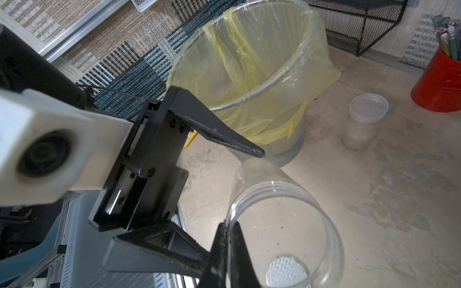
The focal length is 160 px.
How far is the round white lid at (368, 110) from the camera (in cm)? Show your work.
Physical size ≈ 5.4 cm
Opposite edges: (367, 122), (370, 93)
Apparent size = √((370 − 367)² + (122 − 93)²) = 29 px
Distance from the camera = focal length × physical size ÷ apparent size = 160 × 5.4 ÷ 29 = 29.8 cm
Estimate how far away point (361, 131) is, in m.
0.324
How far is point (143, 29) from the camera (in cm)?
52.9
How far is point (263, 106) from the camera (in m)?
0.217
